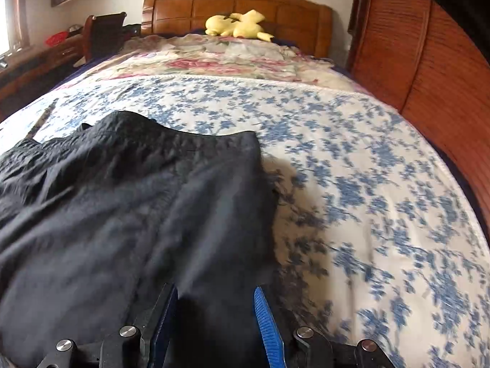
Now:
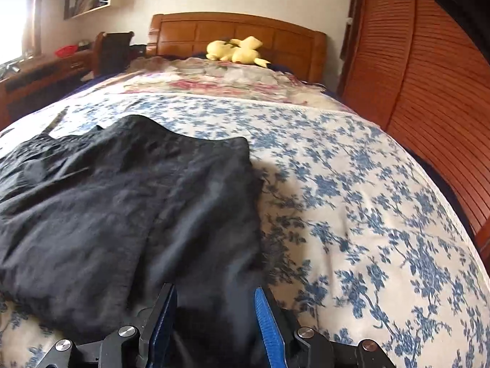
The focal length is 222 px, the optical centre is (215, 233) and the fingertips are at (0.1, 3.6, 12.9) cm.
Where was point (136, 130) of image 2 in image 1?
[123, 133]
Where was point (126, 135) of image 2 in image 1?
[111, 141]
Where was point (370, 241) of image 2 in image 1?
[395, 264]
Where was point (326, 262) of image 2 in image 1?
[348, 301]
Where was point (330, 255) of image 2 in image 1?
[354, 290]
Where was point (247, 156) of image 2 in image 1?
[258, 154]
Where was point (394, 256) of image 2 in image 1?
[418, 282]
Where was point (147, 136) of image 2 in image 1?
[137, 140]
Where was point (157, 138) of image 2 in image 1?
[150, 140]
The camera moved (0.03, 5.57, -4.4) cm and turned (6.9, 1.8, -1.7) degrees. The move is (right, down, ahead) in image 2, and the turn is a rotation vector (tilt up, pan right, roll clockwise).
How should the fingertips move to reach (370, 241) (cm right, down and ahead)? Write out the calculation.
Same point in image 1: (395, 264)
Lens distortion: too large to triangulate
Estimated depth ~ 23.6 cm
Right of the camera ~ 20.0 cm
Down from the camera ~ 1.1 cm
From the fingertips = (right, down, depth) - fingertips = (20.0, 1.1, 23.6) - (0.1, 3.6, 12.9) = (19.9, -2.5, 10.7) cm
Would the fingertips close on that exact spot? no
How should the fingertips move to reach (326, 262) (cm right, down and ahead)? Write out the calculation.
Same point in image 1: (348, 301)
Lens distortion: too large to triangulate
Estimated depth ~ 21.1 cm
Right of the camera ~ 11.7 cm
Down from the camera ~ 3.1 cm
From the fingertips = (right, down, depth) - fingertips = (11.7, 3.1, 21.1) - (0.1, 3.6, 12.9) = (11.6, -0.5, 8.2) cm
Would the fingertips close on that exact spot? no
